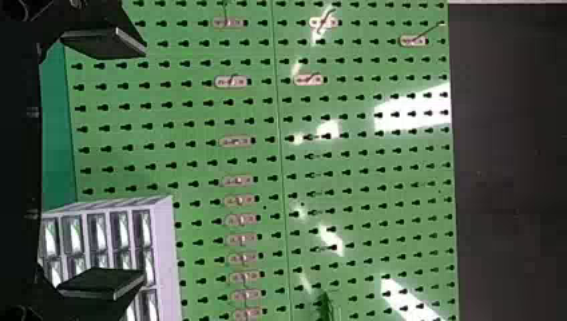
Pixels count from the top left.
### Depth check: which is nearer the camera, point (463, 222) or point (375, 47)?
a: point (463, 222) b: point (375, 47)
b

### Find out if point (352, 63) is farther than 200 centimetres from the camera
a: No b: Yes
a

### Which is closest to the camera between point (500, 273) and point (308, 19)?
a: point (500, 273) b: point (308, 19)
b

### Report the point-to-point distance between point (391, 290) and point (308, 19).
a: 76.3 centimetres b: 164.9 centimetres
a

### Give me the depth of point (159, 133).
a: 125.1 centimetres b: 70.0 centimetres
b

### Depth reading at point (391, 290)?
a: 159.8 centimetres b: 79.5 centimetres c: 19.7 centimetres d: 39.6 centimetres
b

